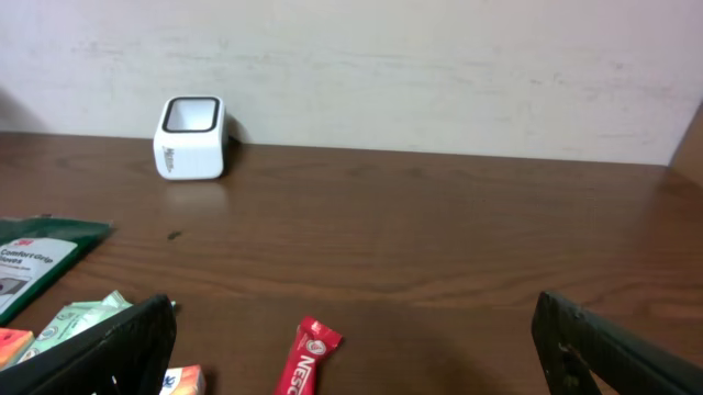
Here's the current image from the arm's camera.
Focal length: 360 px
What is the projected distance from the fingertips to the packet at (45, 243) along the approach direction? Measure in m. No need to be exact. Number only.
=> 0.22
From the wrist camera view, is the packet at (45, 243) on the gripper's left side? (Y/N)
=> Y
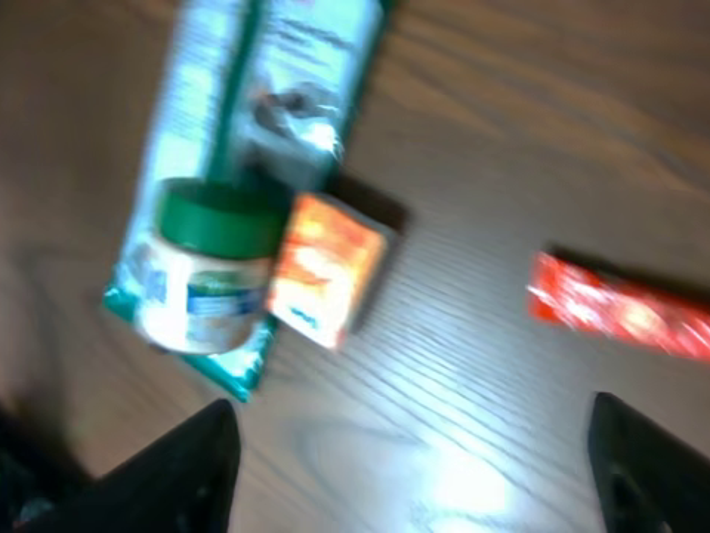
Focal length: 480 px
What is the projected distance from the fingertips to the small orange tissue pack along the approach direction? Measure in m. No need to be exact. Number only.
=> 0.17
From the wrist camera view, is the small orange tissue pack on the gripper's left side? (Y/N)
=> Y
